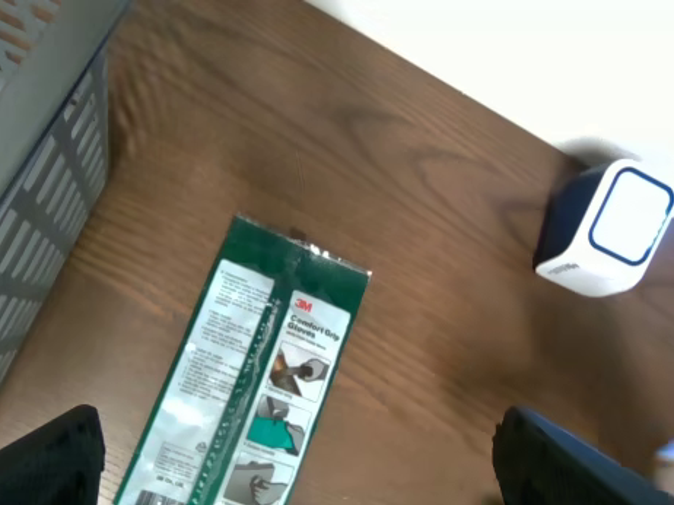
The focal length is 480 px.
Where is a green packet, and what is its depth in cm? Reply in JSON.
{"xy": [231, 425], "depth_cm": 39.6}
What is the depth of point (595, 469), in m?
0.067
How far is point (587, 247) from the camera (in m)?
0.459
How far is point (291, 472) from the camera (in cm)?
40.5
